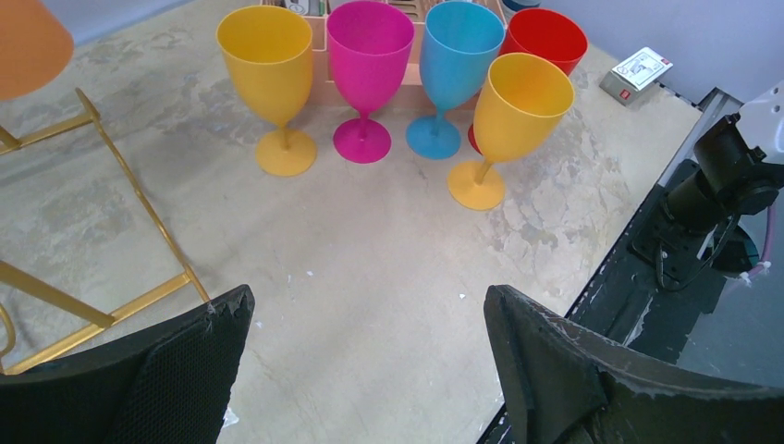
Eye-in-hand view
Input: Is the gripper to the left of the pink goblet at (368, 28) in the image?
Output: No.
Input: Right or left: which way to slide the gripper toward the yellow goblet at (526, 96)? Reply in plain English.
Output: With respect to the fingers, the yellow goblet at (526, 96) is located on the right.
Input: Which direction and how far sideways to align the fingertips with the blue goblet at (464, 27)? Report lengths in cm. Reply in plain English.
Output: With respect to the gripper tips, the lateral displacement of the blue goblet at (464, 27) is 8.1 cm to the right.
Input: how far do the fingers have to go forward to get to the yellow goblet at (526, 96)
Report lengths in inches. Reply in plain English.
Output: Depth-wise, along the approach, the yellow goblet at (526, 96) lies in front of the fingers by 11.4 in.
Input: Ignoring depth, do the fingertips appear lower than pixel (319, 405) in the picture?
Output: No.
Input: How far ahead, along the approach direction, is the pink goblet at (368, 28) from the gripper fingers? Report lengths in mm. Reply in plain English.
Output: The approach depth from the fingertips to the pink goblet at (368, 28) is about 344 mm.
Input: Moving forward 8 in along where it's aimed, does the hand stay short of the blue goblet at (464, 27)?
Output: Yes.
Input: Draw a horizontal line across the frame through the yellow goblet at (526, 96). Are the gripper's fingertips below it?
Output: Yes.
